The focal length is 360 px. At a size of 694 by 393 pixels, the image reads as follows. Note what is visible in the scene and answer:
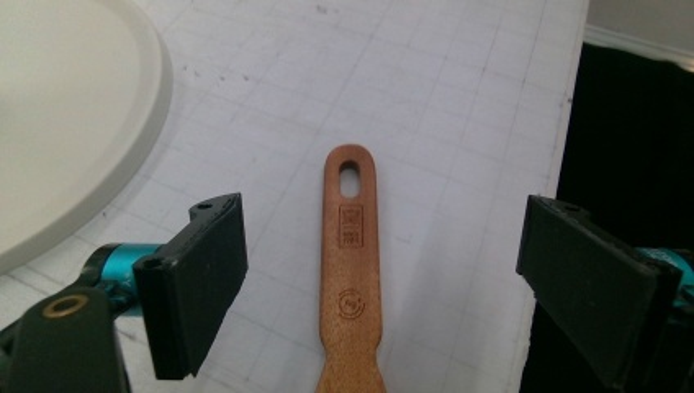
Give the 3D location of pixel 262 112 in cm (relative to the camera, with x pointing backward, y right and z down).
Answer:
(-19.7, -4.7, -4.7)

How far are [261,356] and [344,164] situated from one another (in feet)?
0.31

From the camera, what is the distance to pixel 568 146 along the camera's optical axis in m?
0.19

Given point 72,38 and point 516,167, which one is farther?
point 72,38

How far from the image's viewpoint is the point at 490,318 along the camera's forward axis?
5.85 inches

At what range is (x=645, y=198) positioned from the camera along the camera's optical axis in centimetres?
18.0

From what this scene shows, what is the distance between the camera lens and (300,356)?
143 mm

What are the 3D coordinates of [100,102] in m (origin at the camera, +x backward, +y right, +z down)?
(-0.187, -0.131, -0.050)

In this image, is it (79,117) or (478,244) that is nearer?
(478,244)

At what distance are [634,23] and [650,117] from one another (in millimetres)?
1480

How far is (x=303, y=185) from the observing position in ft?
0.58

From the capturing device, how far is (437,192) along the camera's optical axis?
0.17 m

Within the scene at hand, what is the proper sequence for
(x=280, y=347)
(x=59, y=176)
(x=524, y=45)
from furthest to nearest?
(x=524, y=45) → (x=59, y=176) → (x=280, y=347)

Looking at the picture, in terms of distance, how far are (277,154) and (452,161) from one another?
9.0cm

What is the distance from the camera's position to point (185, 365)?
7.0 centimetres

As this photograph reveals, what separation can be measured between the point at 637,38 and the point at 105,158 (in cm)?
169.8

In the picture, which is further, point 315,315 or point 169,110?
point 169,110

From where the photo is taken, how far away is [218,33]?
224 mm

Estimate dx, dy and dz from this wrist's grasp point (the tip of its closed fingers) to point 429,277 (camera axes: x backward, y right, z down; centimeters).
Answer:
(-4.3, 2.7, 2.8)

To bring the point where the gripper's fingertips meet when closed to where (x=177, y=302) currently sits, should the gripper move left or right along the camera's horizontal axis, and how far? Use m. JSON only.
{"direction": "left", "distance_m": 0.042}

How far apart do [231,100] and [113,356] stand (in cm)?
17.2

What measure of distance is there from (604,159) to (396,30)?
0.14 m

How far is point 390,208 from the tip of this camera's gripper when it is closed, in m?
0.06

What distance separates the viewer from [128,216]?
0.17 m

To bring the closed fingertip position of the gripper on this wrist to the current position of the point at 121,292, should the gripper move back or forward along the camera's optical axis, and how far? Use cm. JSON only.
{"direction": "back", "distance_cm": 3.8}

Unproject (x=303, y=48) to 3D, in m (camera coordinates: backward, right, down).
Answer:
(-0.218, -0.027, -0.091)

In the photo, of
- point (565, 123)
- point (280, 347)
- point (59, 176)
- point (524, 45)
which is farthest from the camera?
point (524, 45)
